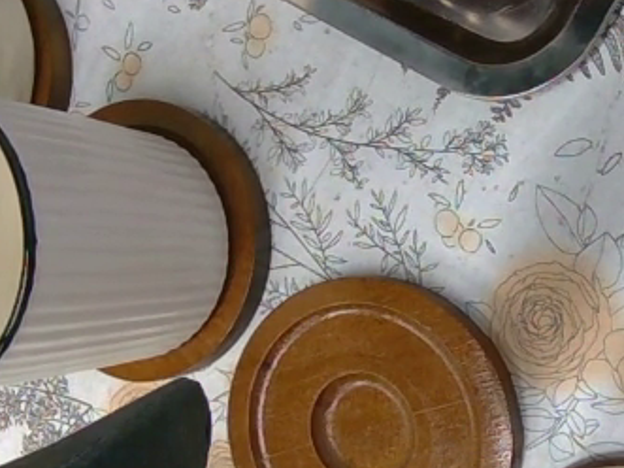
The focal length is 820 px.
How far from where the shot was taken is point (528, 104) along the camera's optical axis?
0.870 feet

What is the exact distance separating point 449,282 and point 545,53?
8.2cm

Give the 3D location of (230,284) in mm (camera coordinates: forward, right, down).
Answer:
(310, -29, 19)

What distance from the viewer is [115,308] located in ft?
0.86

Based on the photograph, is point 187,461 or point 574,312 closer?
point 187,461

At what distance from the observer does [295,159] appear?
309 mm

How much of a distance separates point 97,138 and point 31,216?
51 mm

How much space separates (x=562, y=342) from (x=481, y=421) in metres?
0.04

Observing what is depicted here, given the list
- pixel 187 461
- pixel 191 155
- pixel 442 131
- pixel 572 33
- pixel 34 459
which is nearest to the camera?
pixel 34 459

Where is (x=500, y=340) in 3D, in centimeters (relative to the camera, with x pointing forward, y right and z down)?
(26.8, 6.4, 3.6)

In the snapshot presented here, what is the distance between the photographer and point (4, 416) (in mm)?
380

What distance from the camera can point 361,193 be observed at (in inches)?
11.62

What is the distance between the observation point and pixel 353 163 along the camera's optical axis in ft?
0.97

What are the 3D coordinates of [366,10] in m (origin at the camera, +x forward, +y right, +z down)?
(0.293, 0.020, -0.078)

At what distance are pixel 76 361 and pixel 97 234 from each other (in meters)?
0.05

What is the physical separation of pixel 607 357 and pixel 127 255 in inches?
6.06

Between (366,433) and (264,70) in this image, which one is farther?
(264,70)

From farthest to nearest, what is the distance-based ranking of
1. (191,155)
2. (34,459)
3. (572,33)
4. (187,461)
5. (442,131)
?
(191,155)
(442,131)
(572,33)
(187,461)
(34,459)

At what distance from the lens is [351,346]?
0.29 meters

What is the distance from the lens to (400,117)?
0.945 feet

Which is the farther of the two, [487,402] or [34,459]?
[487,402]

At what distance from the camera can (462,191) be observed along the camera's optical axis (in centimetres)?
27.6
